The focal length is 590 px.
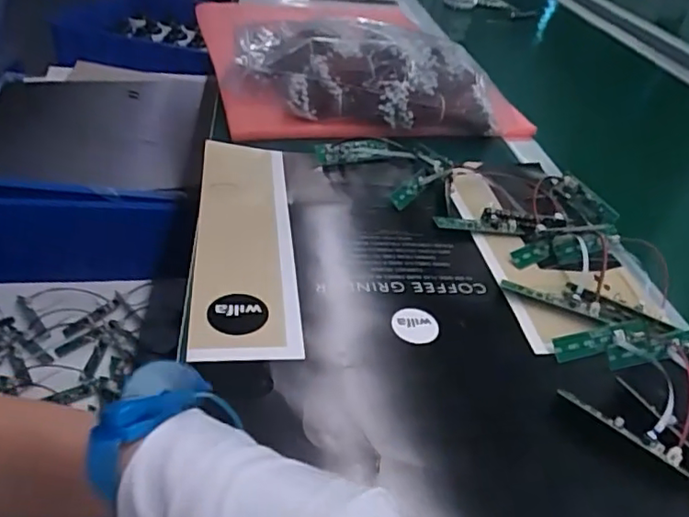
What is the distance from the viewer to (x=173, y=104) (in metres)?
1.124

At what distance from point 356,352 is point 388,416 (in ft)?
0.182

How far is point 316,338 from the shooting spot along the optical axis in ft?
1.334

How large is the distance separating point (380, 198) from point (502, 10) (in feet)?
3.416

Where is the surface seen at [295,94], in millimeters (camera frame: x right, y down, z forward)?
(-54, -182, 649)

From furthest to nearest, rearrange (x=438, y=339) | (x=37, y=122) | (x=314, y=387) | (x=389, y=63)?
1. (x=37, y=122)
2. (x=389, y=63)
3. (x=438, y=339)
4. (x=314, y=387)

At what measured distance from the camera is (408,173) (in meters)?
0.617

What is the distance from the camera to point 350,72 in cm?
66.1

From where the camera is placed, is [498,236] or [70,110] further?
[70,110]

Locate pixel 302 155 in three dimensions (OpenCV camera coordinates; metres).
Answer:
(-0.044, -0.108, 0.615)

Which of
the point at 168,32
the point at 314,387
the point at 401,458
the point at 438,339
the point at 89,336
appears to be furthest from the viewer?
the point at 168,32

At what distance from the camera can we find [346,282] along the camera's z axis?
1.490 ft

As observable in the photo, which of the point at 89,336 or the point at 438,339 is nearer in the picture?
the point at 438,339

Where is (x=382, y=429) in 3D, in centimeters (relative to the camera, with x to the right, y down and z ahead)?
(2.3, 10.1, 34.8)

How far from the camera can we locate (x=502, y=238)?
0.530 metres

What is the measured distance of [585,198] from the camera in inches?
23.24

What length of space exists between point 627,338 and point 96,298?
28.23 inches

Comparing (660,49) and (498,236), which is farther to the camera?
(660,49)

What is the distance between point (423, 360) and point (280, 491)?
21.2 cm

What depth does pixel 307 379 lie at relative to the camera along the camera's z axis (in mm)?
372

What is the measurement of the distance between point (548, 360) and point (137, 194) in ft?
2.151

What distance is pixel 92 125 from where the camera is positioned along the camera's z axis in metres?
1.130

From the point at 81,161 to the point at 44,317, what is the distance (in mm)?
416
